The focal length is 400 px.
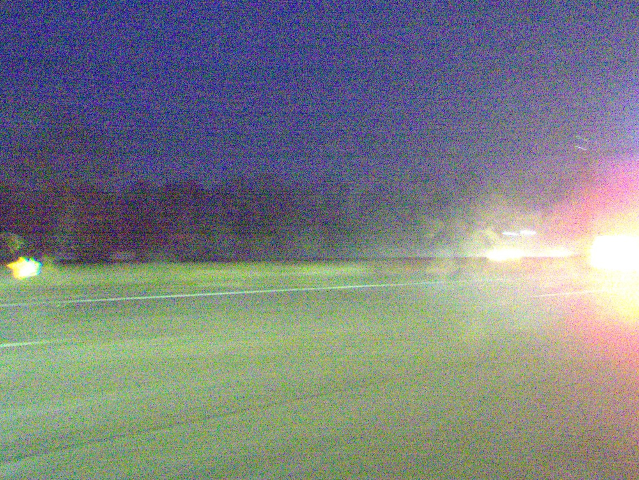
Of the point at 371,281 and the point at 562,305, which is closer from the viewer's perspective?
the point at 562,305

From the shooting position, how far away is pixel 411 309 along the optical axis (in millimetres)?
8294

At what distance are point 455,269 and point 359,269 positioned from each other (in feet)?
15.7

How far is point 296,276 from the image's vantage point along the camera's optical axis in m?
13.0

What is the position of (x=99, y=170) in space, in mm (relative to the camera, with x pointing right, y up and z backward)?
(-17744, 5422, -34177)

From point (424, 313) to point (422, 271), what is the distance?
26.1 ft

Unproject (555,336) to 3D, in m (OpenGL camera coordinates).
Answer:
(3.76, -1.48, -6.19)

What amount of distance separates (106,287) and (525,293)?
11.1 metres

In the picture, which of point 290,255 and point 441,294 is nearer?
point 441,294

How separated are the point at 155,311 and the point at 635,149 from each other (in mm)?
24689

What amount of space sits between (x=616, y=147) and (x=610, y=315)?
1895cm

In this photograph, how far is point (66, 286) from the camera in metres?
10.2

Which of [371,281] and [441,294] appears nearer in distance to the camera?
[441,294]

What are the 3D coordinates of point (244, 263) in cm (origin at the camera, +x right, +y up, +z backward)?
(-224, -68, -1241)

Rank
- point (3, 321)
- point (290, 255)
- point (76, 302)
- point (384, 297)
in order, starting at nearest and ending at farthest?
point (3, 321) → point (76, 302) → point (384, 297) → point (290, 255)

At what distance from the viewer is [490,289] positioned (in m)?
11.7

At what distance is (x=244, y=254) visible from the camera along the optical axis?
15312 mm

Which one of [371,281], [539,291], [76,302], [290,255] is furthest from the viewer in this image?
[290,255]

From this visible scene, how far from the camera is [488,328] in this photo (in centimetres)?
669

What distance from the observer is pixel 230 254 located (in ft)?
49.6

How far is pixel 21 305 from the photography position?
863cm

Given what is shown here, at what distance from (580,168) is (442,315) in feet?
71.5

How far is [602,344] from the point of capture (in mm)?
5768
